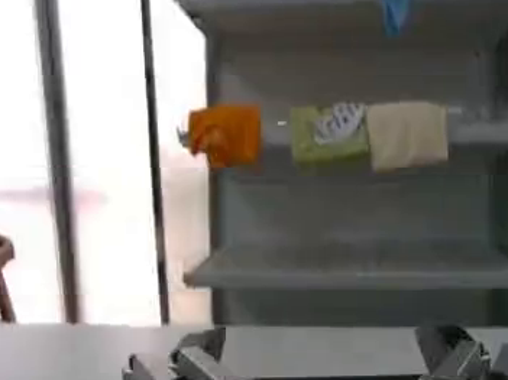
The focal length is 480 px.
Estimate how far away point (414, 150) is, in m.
1.157
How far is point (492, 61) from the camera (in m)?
1.478
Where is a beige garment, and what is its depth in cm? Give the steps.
Pixel: (408, 133)
Edge pixels: (369, 138), (446, 131)
Size in the image = √((446 - 369)² + (138 - 131)²) = 77 px
True size ≈ 18.4 cm
Distance = focal length · true size / size in the image = 480 · 18.4 / 77 = 114.7 cm
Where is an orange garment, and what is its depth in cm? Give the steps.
Pixel: (225, 126)
Edge pixels: (190, 135), (259, 135)
Size in the image = 259 - 190 = 69 px
True size ≈ 17.5 cm
Distance = focal length · true size / size in the image = 480 · 17.5 / 69 = 121.7 cm
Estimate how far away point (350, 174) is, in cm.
154.4
